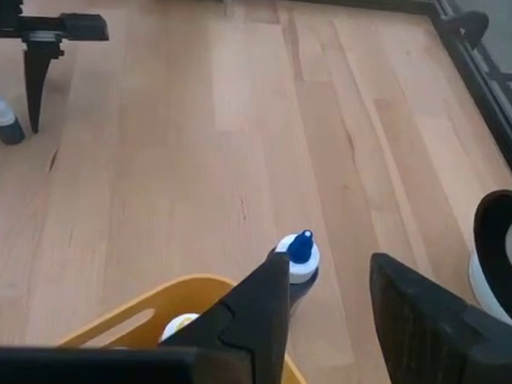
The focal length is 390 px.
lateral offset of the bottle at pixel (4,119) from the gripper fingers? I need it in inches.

9.7 inches to the left, more or less.

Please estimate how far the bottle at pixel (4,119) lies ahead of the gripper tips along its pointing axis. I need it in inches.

9.1 inches more.

